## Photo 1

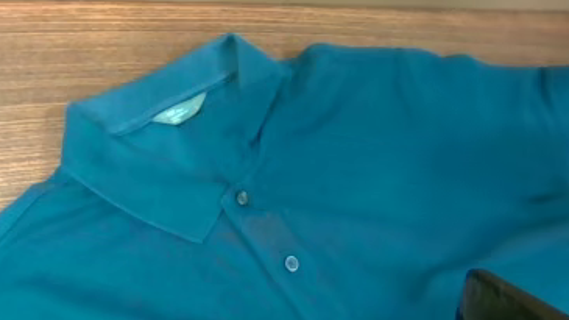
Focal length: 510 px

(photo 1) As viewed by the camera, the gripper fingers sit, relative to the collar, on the right.
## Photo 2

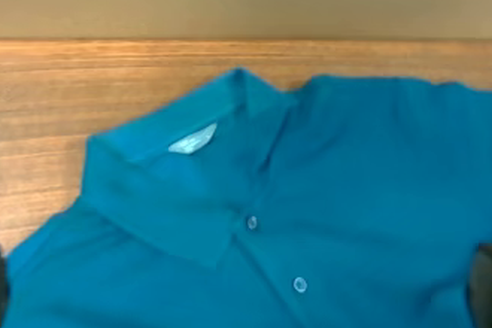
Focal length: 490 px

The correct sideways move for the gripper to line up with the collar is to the left.
